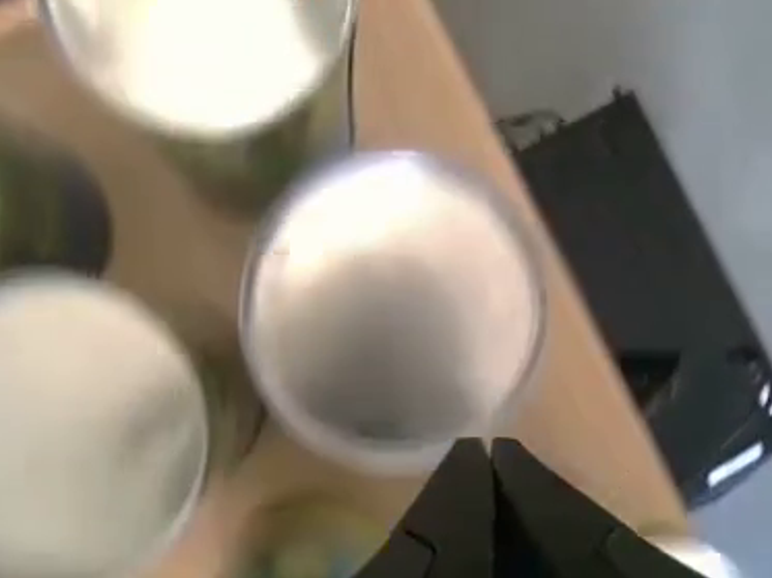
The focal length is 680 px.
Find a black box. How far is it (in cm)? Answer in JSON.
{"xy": [669, 301], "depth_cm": 77.3}
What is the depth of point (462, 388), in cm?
15.0
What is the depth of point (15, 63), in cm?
22.8
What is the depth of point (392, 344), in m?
0.149
